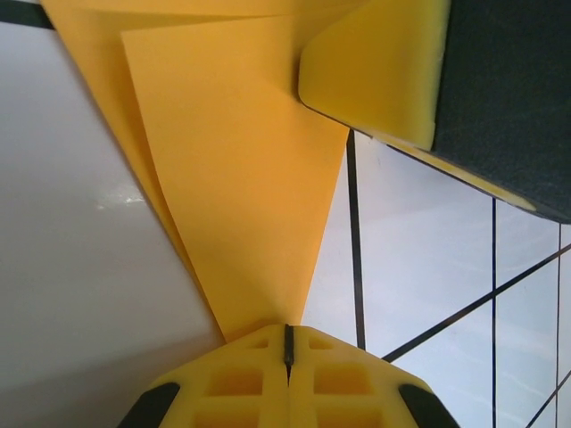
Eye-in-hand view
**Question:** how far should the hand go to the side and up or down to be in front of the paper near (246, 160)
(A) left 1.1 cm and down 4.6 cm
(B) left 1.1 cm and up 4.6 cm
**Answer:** B

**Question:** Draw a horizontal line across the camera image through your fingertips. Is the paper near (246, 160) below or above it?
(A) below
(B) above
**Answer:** B

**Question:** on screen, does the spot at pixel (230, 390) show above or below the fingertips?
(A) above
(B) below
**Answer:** B

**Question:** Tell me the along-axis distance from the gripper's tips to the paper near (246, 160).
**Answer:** 1.4 cm

